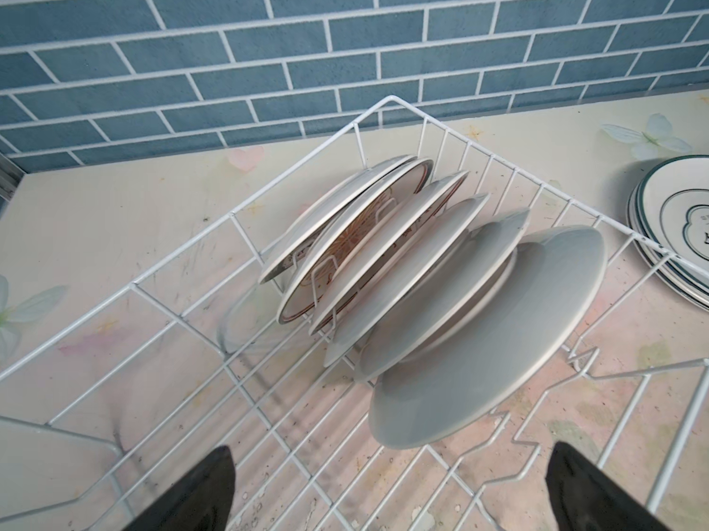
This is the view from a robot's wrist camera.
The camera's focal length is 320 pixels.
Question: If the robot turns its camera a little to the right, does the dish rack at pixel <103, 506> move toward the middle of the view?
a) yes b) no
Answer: b

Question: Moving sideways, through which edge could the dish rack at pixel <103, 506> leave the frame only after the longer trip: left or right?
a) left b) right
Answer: b

